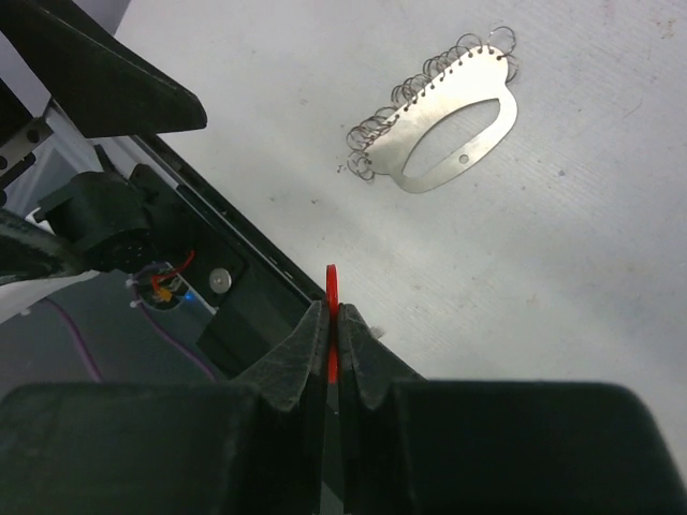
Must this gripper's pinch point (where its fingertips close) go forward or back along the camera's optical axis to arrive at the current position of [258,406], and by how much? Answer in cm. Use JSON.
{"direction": "back", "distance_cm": 11.0}

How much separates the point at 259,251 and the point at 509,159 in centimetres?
26.9

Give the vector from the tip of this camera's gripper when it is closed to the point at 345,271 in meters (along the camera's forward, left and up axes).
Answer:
(0.278, -0.007, 0.003)

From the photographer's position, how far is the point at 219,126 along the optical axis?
0.48m

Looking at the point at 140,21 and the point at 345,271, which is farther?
the point at 140,21

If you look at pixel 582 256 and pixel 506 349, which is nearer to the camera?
pixel 582 256

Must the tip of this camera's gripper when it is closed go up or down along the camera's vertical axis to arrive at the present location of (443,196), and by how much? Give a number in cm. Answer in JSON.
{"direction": "up", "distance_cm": 7.3}

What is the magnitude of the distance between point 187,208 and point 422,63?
0.982 ft

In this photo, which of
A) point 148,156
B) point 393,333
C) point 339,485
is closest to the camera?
point 393,333

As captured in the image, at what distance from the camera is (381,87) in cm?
40.4

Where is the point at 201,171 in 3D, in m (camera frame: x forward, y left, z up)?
(0.493, 0.164, 0.099)

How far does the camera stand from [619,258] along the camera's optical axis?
0.34 metres

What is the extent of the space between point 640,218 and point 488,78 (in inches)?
6.61

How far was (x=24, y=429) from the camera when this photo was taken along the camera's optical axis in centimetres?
3.1

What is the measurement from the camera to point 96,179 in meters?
0.38

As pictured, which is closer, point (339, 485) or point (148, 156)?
point (339, 485)

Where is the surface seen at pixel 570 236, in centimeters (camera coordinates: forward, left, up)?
(34.7, -19.0, 1.6)

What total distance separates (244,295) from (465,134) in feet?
0.93

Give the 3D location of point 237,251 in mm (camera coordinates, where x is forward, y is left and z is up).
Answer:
(472, 115, 5)

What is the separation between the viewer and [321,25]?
425 mm

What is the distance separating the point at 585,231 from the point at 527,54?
6.17 inches

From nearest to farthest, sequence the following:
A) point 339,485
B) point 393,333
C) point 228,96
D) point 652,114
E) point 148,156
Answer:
point 652,114, point 393,333, point 339,485, point 228,96, point 148,156

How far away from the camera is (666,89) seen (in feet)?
1.04

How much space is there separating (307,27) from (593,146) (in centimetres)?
29.5

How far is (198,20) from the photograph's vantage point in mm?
487

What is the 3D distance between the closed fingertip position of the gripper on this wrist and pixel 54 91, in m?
0.16

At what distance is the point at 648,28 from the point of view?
32.1 centimetres
